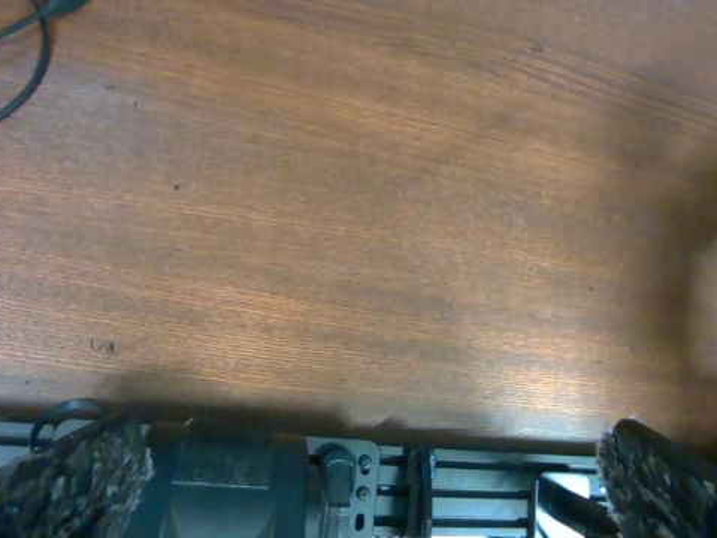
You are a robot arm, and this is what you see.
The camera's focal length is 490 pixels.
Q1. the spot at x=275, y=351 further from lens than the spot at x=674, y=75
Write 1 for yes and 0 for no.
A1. 0

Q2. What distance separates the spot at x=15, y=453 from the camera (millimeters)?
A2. 296mm from the camera.

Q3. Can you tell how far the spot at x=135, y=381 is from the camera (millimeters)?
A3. That's 333mm.

